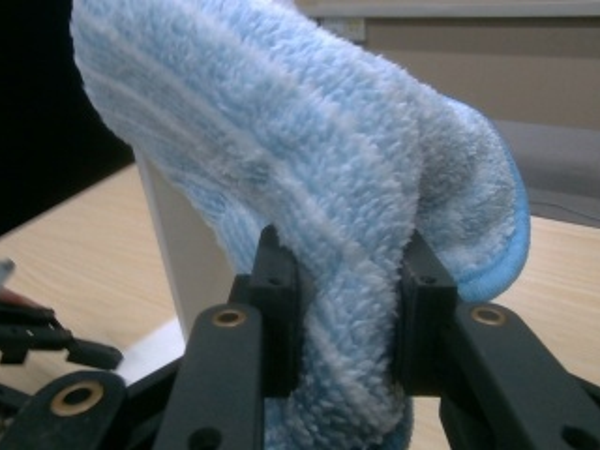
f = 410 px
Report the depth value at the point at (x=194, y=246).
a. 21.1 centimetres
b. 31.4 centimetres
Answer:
a
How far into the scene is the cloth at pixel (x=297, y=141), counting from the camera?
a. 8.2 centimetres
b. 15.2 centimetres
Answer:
a
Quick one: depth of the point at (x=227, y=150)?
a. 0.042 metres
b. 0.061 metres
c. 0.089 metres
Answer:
c
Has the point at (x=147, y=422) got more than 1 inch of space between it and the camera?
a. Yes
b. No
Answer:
a
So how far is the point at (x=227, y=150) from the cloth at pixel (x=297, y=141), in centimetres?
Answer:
1.6 centimetres
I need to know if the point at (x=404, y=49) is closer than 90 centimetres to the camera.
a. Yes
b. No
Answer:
b
